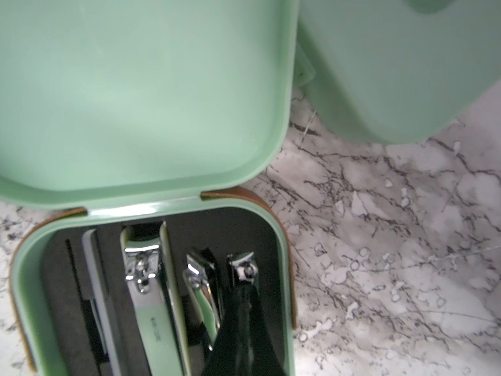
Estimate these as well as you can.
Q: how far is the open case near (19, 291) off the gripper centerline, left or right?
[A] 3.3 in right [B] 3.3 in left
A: B
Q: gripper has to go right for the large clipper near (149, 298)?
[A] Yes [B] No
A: B
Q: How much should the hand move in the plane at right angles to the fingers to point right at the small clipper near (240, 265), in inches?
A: 0.1 in left and 0.5 in up
